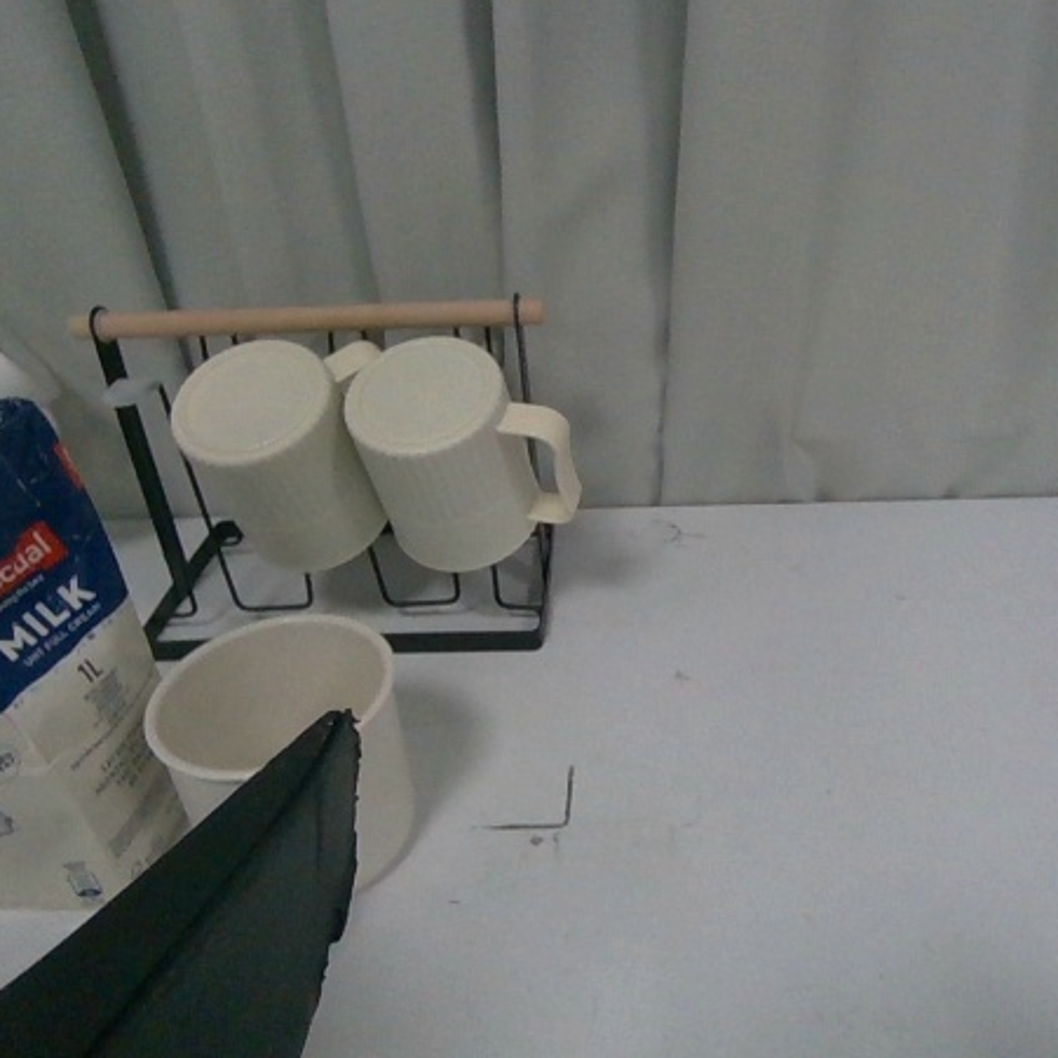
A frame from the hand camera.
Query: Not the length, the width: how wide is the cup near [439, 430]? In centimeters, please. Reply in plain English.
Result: Side to side, the width of the cup near [439, 430] is about 8.8 cm.
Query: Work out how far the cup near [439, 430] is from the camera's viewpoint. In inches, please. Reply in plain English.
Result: The cup near [439, 430] appears at a camera distance of 16.6 in.
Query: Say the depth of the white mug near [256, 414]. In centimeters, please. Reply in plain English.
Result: The depth of the white mug near [256, 414] is 42.5 cm.
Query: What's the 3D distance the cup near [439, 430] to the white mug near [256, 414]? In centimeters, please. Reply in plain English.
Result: The straight-line distance between the cup near [439, 430] and the white mug near [256, 414] is 8.5 cm.
